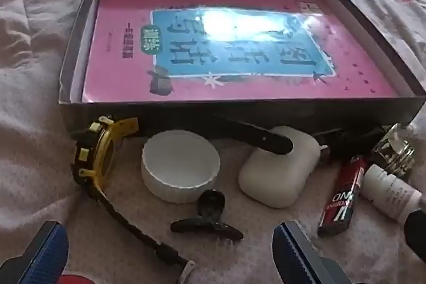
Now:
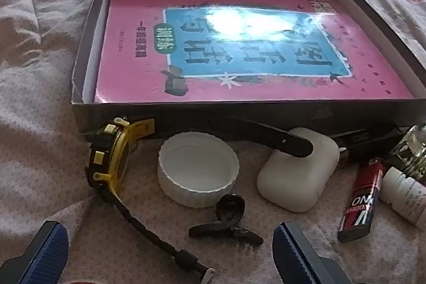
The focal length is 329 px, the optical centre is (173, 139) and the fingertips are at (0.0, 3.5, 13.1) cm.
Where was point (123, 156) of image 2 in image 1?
[108, 153]
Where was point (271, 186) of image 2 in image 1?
[252, 182]
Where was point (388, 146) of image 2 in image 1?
[370, 144]
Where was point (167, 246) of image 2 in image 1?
[149, 240]
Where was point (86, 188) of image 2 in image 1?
[72, 184]
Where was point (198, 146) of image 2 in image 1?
[181, 143]
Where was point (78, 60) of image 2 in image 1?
[66, 61]
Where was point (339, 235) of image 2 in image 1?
[319, 230]
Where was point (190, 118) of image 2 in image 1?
[174, 116]
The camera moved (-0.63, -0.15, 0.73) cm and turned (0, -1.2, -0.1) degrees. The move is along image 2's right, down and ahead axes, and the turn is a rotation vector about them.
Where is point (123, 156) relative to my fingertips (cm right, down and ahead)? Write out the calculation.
Match in image 1: (108, 153)
Lens distortion: small
With the camera's turn undone = (108, 153) rotated by (0, 1.2, 0.1) degrees = (115, 153)
Parallax in x = 115 - 123 = -8 px, too small to triangulate
Depth ≈ 19.2 cm
Right of the camera = (x - centre x) × depth / focal length = (123 - 173) × 19.2 / 329 = -2.9 cm
Down from the camera = (y - centre y) × depth / focal length = (156 - 139) × 19.2 / 329 = 1.0 cm
Offset = (right, down, depth) - fingertips = (-2.9, 1.0, 19.2) - (0.0, 3.5, 13.1) = (-2.9, -2.5, 6.1) cm
If I closed now, would that point be between the fingertips? no
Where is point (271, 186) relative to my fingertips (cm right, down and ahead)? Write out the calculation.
Match in image 1: (252, 182)
Lens distortion: too large to triangulate
Depth ≈ 19.9 cm
Right of the camera ≈ 6.2 cm
Down from the camera ≈ 2.9 cm
Offset = (right, down, depth) - fingertips = (6.2, 2.9, 19.9) - (0.0, 3.5, 13.1) = (6.2, -0.6, 6.8) cm
If I closed now, would that point be between the fingertips? no
